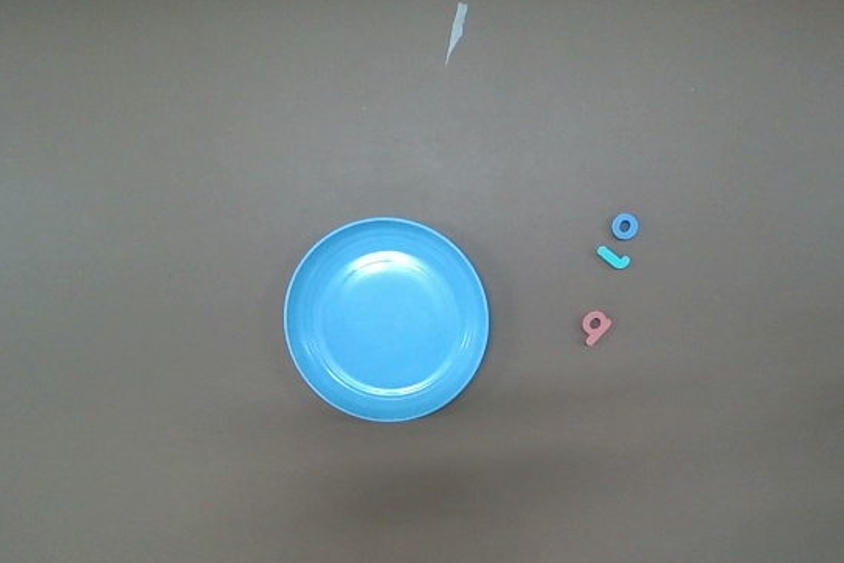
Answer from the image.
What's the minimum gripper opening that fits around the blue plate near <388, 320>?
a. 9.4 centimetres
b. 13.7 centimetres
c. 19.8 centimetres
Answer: c
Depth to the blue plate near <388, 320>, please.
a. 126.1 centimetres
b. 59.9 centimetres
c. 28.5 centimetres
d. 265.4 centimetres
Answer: b
